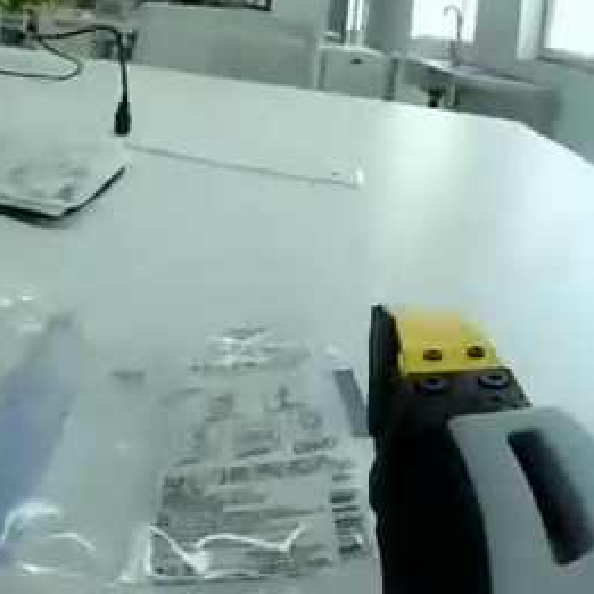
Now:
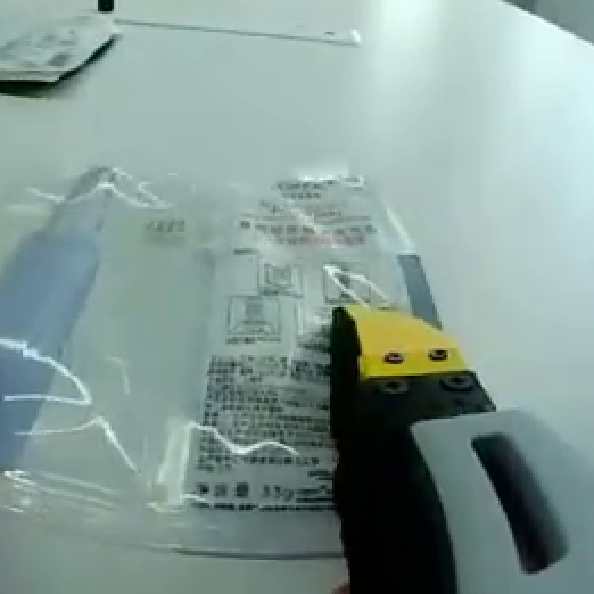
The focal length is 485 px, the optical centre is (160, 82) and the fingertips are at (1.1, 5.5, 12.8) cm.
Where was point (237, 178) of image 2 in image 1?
[206, 330]
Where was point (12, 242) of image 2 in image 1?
[0, 373]
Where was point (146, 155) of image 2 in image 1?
[132, 304]
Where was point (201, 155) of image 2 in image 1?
[178, 307]
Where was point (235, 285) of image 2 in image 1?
[184, 419]
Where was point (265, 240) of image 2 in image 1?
[212, 377]
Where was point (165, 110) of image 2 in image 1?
[156, 256]
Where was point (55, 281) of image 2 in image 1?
[37, 412]
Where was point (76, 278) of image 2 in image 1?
[54, 411]
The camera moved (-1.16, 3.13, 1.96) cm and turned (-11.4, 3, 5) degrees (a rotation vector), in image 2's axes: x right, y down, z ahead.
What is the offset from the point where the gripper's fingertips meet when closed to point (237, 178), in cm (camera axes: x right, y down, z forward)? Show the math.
In image 1: (206, 330)
Lens distortion: too large to triangulate
Depth by eye ≈ 19.9 cm
Right of the camera = (x − centre x) × depth ÷ focal length = (237 − 160) × 19.9 ÷ 485 = 3.2 cm
Down from the camera = (y − centre y) × depth ÷ focal length = (178 − 82) × 19.9 ÷ 485 = 3.9 cm
Offset = (right, down, depth) − fingertips = (3.2, 3.9, 19.9) − (1.1, 5.5, 12.8) = (2.1, -1.6, 7.1) cm
Would closing now pinch that exact spot? no
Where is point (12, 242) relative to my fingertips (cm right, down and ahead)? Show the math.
In image 1: (0, 373)
Lens distortion: too large to triangulate
Depth by eye ≈ 15.3 cm
Right of the camera ≈ -5.1 cm
Down from the camera ≈ 5.5 cm
Offset = (right, down, depth) − fingertips = (-5.1, 5.5, 15.3) − (1.1, 5.5, 12.8) = (-6.2, 0.0, 2.5) cm
Would closing now pinch that exact spot? no
